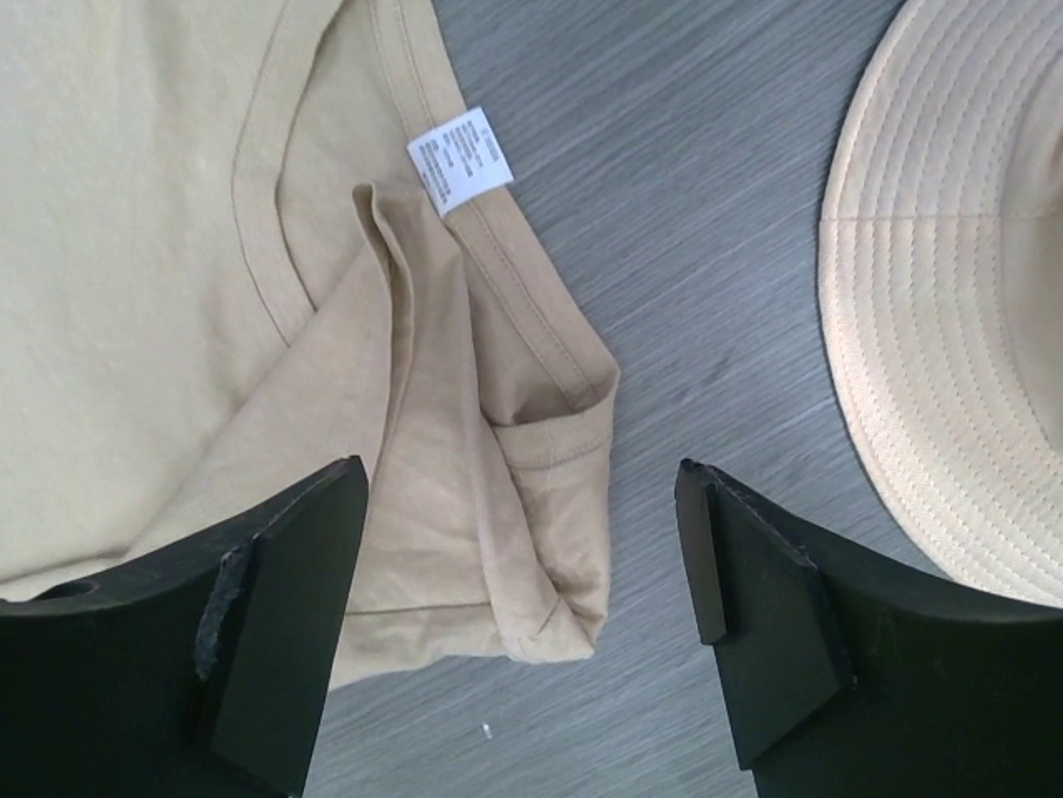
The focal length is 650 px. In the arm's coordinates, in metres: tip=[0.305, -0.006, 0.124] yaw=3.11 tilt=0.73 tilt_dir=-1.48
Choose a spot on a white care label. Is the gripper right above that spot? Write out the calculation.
White care label: at (459, 158)
Where the gripper would land: (556, 402)
Gap right in the image ≈ -0.037 m
Gap up in the image ≈ 0.091 m
Image right, in the arm's axes = (cos(yaw), sin(yaw)) = (cos(3.11), sin(3.11)) = (-1.000, 0.032)
Image up, in the arm's axes = (-sin(yaw), cos(yaw)) = (-0.032, -1.000)
Move = gap right × image right + gap up × image up = -0.037 × (-1.000, 0.032) + 0.091 × (-0.032, -1.000) = (0.034, -0.092) m
Target = tip + move = (0.305, -0.006) + (0.034, -0.092) = (0.339, -0.098) m
Length of the move = √(0.034² + (-0.092)²) = 0.098 m
Lined up (within 0.02 m)? 0.098 ≥ 0.02, so no
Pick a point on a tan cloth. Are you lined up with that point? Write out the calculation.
Tan cloth: at (241, 300)
Where the gripper would land: (556, 402)
Gap right in the image ≈ -0.124 m
Gap up in the image ≈ 0.038 m
Image right, in the arm's axes = (cos(yaw), sin(yaw)) = (cos(3.11), sin(3.11)) = (-1.000, 0.032)
Image up, in the arm's axes = (-sin(yaw), cos(yaw)) = (-0.032, -1.000)
Move = gap right × image right + gap up × image up = -0.124 × (-1.000, 0.032) + 0.038 × (-0.032, -1.000) = (0.123, -0.042) m
Target = tip + move = (0.305, -0.006) + (0.123, -0.042) = (0.428, -0.048) m
Length of the move = √(0.123² + (-0.042)²) = 0.130 m
Lined up (within 0.02 m)? 0.130 ≥ 0.02, so no
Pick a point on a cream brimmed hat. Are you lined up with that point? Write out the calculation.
Cream brimmed hat: at (942, 206)
Where the gripper would land: (556, 402)
Gap right in the image ≈ 0.125 m
Gap up in the image ≈ 0.071 m
Image right, in the arm's axes = (cos(yaw), sin(yaw)) = (cos(3.11), sin(3.11)) = (-1.000, 0.032)
Image up, in the arm's axes = (-sin(yaw), cos(yaw)) = (-0.032, -1.000)
Move = gap right × image right + gap up × image up = 0.125 × (-1.000, 0.032) + 0.071 × (-0.032, -1.000) = (-0.127, -0.067) m
Target = tip + move = (0.305, -0.006) + (-0.127, -0.067) = (0.178, -0.073) m
Length of the move = √((-0.127)² + (-0.067)²) = 0.144 m
Lined up (within 0.02 m)? 0.144 ≥ 0.02, so no
